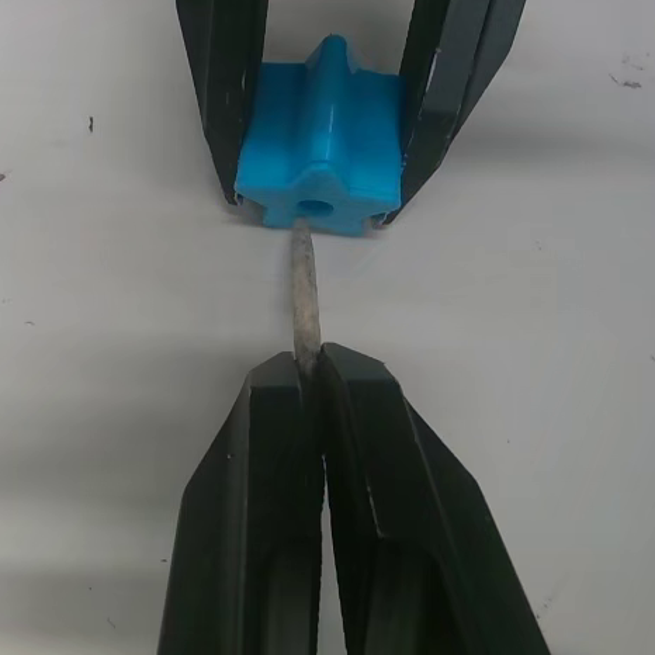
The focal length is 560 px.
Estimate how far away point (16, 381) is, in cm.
11.6
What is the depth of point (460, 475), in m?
0.066
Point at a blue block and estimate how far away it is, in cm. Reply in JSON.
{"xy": [321, 149], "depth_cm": 10.1}
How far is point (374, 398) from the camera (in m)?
0.072
